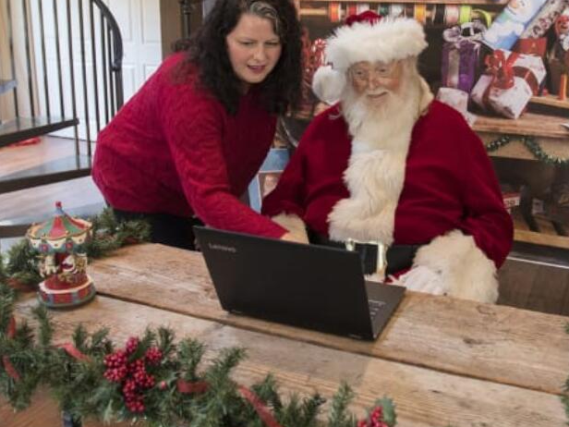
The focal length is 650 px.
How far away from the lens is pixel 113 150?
1.87 meters

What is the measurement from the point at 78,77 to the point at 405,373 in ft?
17.2

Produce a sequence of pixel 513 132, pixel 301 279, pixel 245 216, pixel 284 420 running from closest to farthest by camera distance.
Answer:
pixel 284 420, pixel 301 279, pixel 245 216, pixel 513 132

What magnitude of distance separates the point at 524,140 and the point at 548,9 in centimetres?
45

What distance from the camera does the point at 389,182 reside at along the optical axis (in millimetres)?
1760

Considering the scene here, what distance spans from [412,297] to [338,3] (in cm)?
142

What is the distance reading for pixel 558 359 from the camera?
1149 mm

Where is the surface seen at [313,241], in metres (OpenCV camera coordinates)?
(0.08, 0.08, 1.87)

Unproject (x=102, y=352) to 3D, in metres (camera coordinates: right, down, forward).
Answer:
(-0.31, 0.24, 1.15)

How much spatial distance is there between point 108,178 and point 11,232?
1742mm

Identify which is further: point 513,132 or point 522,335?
point 513,132

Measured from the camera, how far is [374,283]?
147 cm

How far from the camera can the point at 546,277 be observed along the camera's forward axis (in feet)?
10.1

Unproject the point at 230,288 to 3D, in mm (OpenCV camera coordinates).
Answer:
(-103, 142, 1280)

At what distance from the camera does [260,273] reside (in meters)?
1.19

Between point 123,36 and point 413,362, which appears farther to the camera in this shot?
point 123,36

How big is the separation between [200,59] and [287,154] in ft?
4.00

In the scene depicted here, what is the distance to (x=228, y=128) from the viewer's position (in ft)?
5.53

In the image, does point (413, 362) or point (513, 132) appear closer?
point (413, 362)

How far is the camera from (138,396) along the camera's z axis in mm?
1061

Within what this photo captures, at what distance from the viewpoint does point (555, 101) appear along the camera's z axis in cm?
217

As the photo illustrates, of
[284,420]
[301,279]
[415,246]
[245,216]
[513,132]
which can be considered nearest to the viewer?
[284,420]

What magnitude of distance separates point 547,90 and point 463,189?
0.67 meters
